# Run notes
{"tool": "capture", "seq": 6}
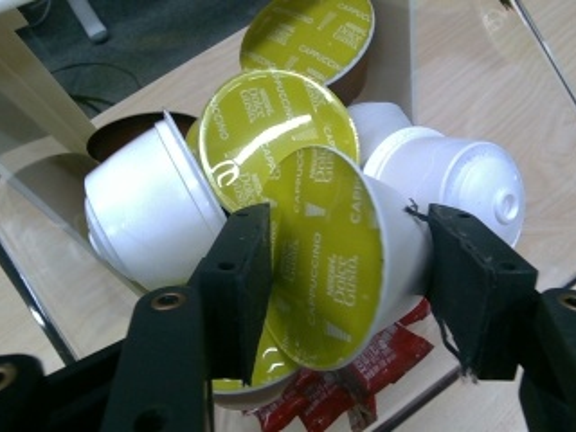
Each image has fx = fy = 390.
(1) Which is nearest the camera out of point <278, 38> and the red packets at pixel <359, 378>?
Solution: point <278, 38>
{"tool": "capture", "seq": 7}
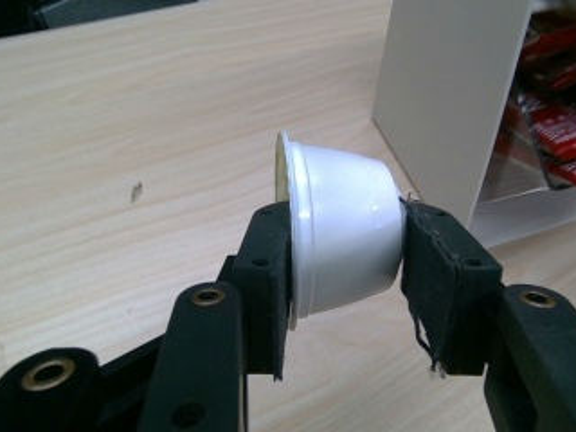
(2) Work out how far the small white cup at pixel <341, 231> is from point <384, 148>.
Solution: 19.4 cm
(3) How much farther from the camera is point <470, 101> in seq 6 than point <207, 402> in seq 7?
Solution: 31.9 cm
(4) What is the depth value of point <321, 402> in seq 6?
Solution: 18.2 cm
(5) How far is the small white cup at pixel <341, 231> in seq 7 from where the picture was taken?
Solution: 9.2 cm
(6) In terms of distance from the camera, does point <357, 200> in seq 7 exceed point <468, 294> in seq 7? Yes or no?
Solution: yes
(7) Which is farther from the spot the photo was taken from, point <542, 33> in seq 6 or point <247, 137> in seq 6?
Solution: point <542, 33> in seq 6
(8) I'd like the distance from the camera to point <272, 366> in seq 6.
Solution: 10.1 cm
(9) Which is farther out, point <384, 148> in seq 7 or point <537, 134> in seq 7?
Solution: point <384, 148> in seq 7
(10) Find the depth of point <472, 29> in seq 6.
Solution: 41.4 cm
